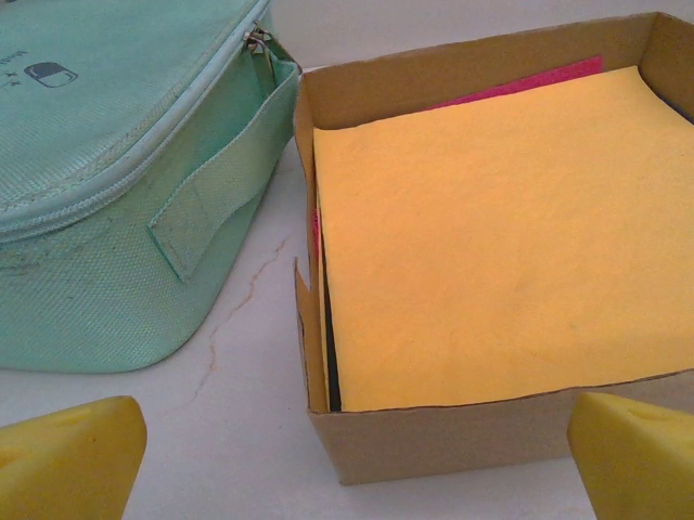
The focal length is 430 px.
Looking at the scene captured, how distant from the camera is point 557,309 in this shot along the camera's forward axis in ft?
0.530

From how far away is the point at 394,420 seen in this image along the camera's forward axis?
0.108 m

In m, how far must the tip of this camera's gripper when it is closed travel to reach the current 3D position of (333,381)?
0.064

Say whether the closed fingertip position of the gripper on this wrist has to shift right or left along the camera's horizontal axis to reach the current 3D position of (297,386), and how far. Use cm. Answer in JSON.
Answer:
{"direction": "left", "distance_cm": 2.2}

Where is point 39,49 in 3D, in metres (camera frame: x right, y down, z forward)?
(-0.183, -0.125, 0.251)

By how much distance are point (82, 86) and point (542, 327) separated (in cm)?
23.8

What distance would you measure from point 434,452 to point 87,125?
7.01 inches

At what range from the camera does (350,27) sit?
0.398m

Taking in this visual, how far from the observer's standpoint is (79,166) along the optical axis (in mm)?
143

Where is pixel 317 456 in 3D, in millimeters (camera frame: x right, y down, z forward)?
(-11, 72, 155)

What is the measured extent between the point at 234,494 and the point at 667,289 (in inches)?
6.94

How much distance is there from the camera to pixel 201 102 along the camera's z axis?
0.595ft

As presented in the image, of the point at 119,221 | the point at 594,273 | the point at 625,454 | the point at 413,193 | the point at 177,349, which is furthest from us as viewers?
the point at 413,193

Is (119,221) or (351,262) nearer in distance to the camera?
(119,221)

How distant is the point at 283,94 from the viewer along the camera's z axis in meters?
0.235

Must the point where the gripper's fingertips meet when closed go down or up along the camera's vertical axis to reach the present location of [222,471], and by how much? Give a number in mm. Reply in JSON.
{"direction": "down", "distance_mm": 44}

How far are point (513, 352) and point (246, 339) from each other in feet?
0.374

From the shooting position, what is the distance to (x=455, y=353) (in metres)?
0.156

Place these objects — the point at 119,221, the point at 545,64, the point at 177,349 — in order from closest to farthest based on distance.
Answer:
the point at 119,221, the point at 177,349, the point at 545,64

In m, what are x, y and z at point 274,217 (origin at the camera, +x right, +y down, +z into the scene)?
(-0.043, -0.025, 0.250)

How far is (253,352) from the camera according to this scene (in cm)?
19.0

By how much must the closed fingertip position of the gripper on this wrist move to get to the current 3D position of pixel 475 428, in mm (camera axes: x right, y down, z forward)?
(33, 10, 20)

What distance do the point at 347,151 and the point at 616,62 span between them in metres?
0.170

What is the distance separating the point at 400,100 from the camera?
0.261 metres

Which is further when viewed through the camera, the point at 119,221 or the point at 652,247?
the point at 652,247

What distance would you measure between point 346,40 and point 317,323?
337 mm
